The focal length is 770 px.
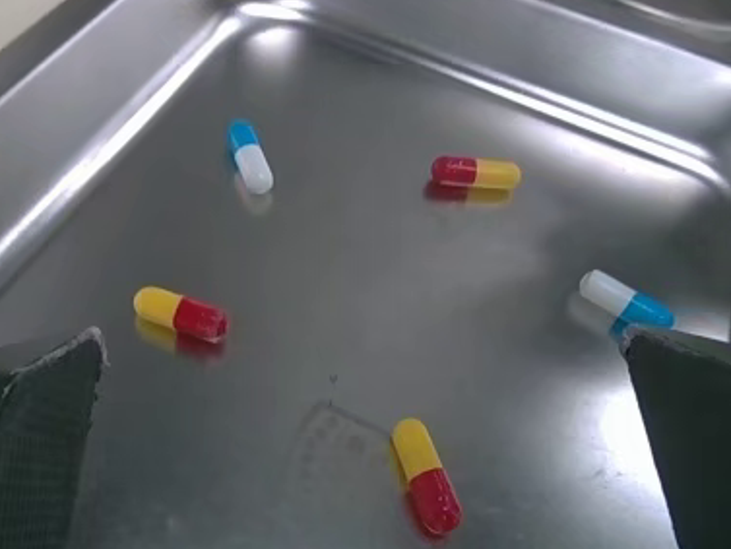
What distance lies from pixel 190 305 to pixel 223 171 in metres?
0.047

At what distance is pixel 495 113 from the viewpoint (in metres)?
0.226

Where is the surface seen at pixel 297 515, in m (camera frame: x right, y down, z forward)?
(-0.013, 0.044, 0.139)

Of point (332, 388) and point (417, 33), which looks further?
point (417, 33)

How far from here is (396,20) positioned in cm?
23.6

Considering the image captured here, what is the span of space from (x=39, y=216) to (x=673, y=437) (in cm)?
14.0

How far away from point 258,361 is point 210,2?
121 millimetres

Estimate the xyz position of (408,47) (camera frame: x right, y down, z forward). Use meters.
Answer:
(0.013, -0.069, 0.236)

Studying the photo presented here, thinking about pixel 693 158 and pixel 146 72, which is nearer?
pixel 146 72

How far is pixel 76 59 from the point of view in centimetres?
18.3

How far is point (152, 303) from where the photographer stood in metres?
0.158

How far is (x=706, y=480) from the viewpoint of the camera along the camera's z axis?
0.277ft

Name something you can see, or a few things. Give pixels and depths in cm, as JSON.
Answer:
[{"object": "capsules", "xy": [427, 476], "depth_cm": 14.6}, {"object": "tray", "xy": [336, 301], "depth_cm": 17.2}]

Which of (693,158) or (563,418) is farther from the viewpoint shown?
(693,158)

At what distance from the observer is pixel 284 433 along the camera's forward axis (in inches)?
5.86

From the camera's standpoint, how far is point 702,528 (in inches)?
3.36

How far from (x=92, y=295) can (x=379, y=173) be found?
0.081 metres

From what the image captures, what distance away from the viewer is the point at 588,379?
17.0cm
